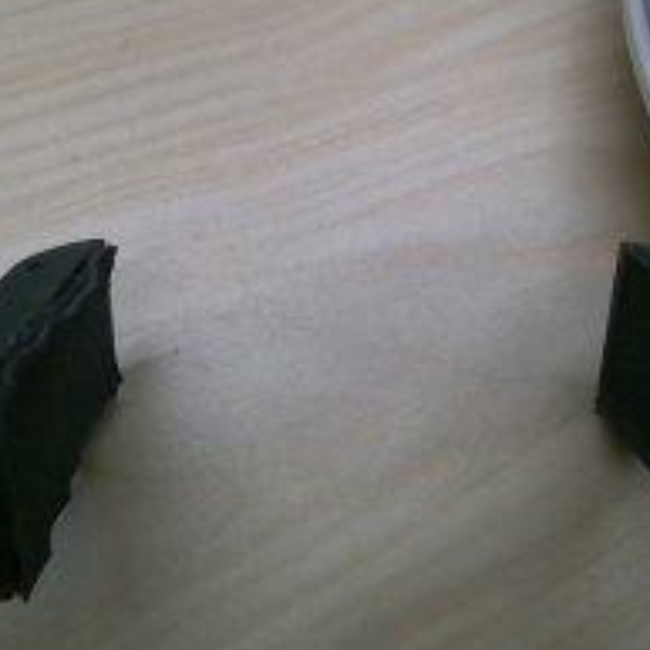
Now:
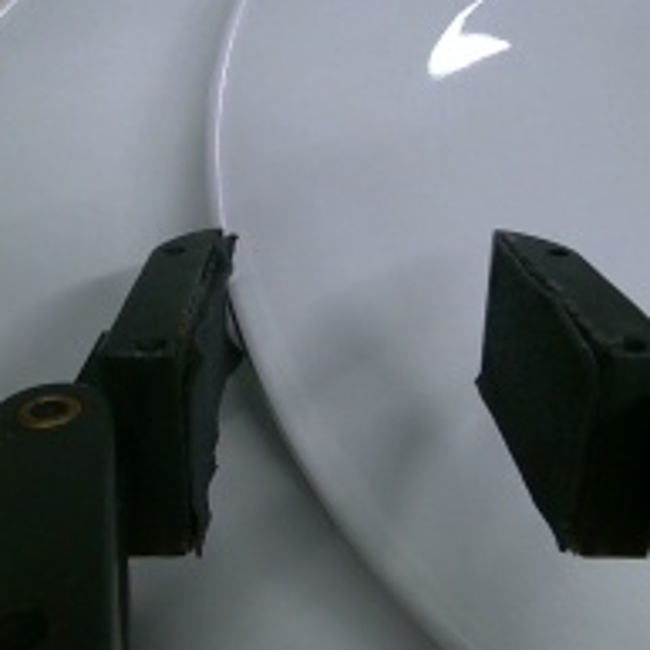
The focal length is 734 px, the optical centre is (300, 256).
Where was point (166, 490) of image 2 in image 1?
on the gripper
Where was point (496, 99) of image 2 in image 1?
out of view
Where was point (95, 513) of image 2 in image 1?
on the gripper
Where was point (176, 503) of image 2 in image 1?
on the gripper
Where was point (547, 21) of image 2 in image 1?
out of view
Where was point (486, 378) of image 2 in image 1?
on the gripper
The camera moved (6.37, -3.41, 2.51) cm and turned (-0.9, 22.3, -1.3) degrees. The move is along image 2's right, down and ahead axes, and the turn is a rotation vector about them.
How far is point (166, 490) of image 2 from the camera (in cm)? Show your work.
Same point in image 1: it moves with the camera, so can't triangulate
Estimated depth ≈ 7.4 cm
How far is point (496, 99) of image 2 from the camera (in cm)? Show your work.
Same point in image 1: out of view, so can't triangulate
Estimated depth ≈ 15.1 cm
